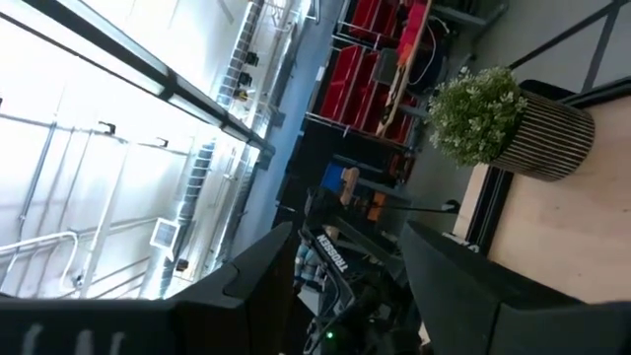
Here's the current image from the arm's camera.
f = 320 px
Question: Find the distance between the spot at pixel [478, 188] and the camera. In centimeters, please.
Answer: About 75.6 centimeters from the camera.

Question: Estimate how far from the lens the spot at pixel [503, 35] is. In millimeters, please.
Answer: Close to 2934 millimeters.

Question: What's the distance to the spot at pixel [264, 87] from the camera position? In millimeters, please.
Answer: 4693 millimeters.

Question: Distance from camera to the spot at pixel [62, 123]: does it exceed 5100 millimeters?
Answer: no

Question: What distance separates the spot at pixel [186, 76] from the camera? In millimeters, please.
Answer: I'd estimate 3491 millimeters.

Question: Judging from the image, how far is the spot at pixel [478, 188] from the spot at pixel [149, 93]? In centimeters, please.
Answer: Around 191.5 centimeters, point to point.

